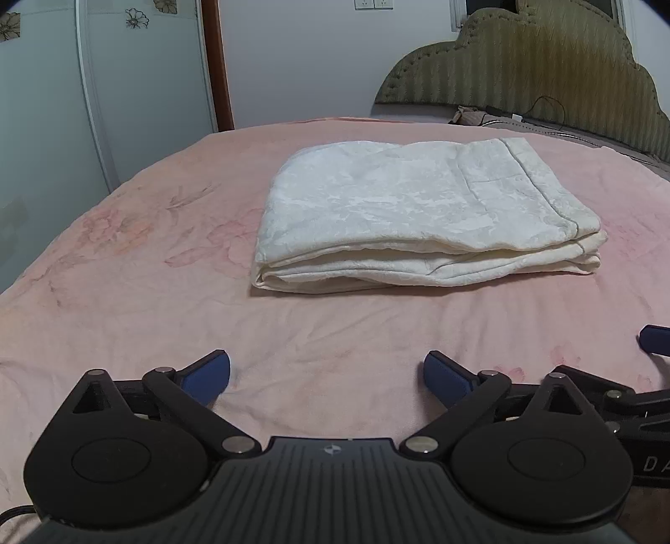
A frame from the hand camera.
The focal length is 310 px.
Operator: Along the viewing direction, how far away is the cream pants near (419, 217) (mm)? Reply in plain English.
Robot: Looking through the camera, the cream pants near (419, 217) is about 182 millimeters away.
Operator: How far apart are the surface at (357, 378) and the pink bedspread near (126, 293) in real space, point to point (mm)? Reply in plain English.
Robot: The direct distance between the surface at (357, 378) and the pink bedspread near (126, 293) works out to 166 millimeters.
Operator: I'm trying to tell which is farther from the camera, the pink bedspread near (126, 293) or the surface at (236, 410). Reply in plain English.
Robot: In this photo, of the pink bedspread near (126, 293) and the surface at (236, 410), the more distant one is the pink bedspread near (126, 293).
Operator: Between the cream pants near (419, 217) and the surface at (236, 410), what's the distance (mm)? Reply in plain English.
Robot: The estimated distance from the surface at (236, 410) to the cream pants near (419, 217) is 145 millimeters.
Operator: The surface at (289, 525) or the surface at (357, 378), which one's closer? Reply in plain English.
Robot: Between the surface at (357, 378) and the surface at (289, 525), the one that comes first in depth is the surface at (289, 525).
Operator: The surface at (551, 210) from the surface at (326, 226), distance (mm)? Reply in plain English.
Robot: In the real scene, the surface at (551, 210) and the surface at (326, 226) are separated by 175 millimeters, point to point.
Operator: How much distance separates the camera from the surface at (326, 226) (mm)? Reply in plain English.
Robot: The depth of the surface at (326, 226) is 165 millimeters.
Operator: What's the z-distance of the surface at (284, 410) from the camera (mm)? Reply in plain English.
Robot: The range from the camera to the surface at (284, 410) is 122 millimeters.
